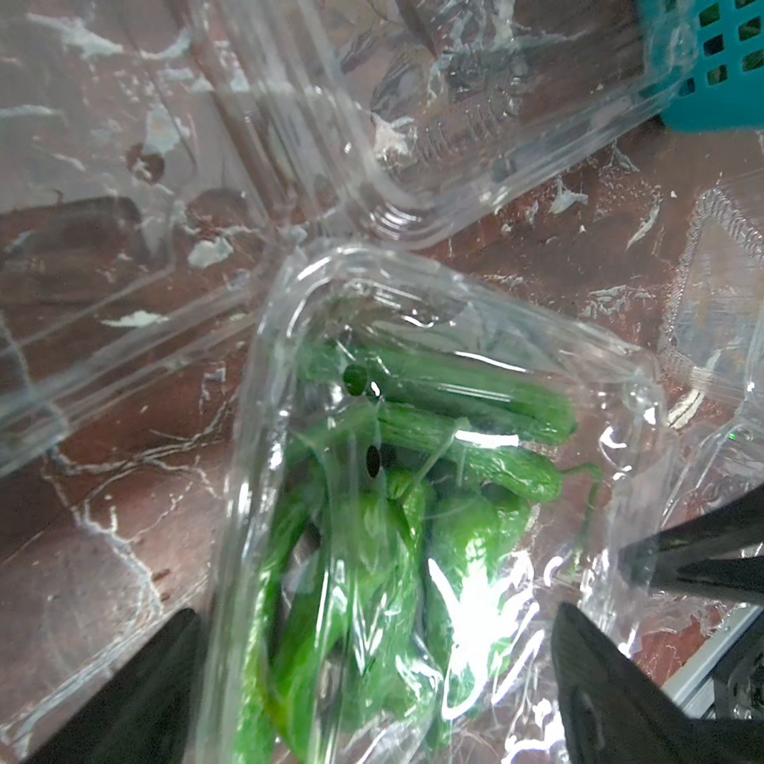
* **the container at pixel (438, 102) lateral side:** Right.
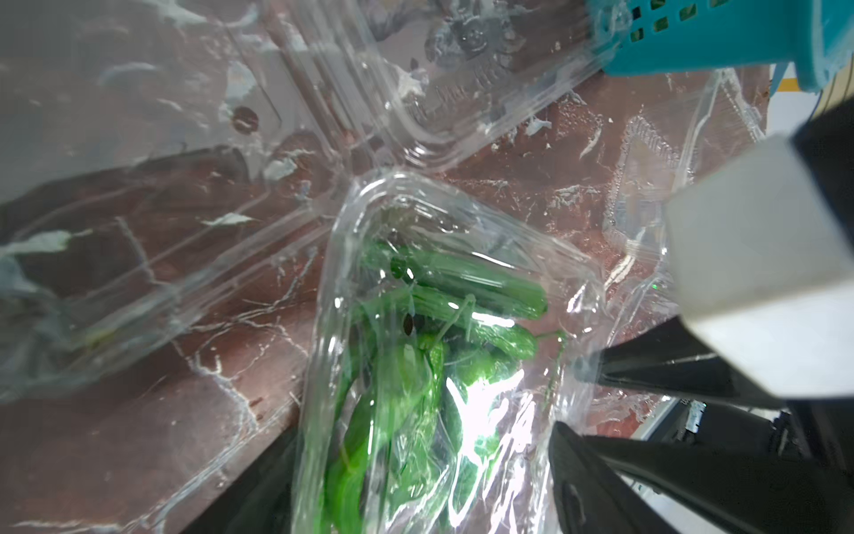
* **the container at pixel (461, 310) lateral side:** Right.
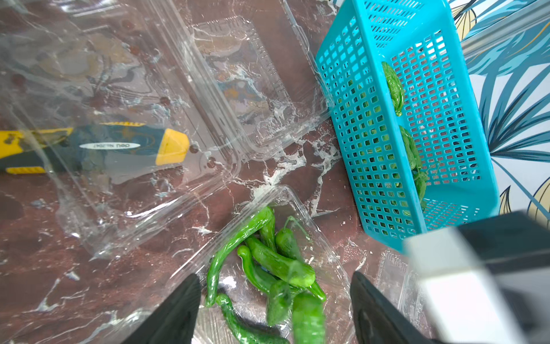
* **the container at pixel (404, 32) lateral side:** Right.
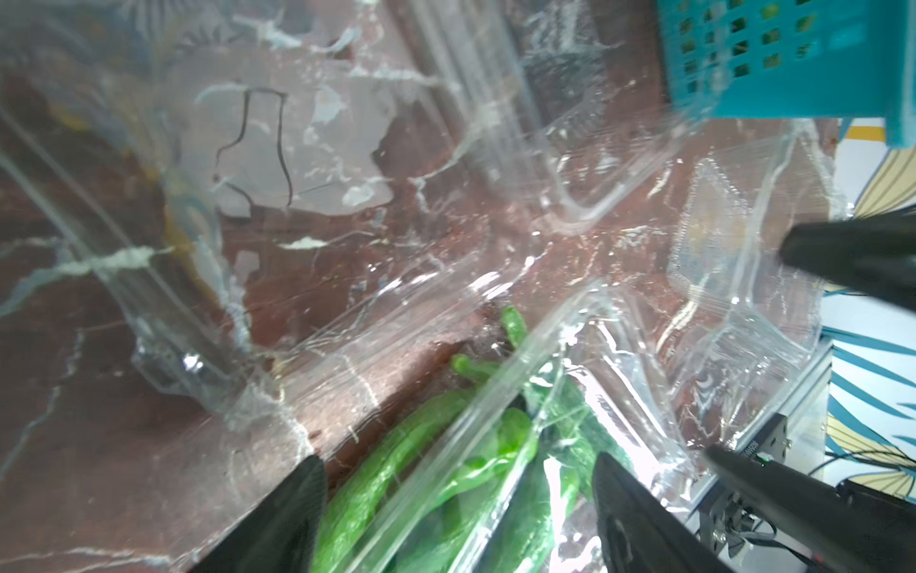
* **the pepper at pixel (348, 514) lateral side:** Left.
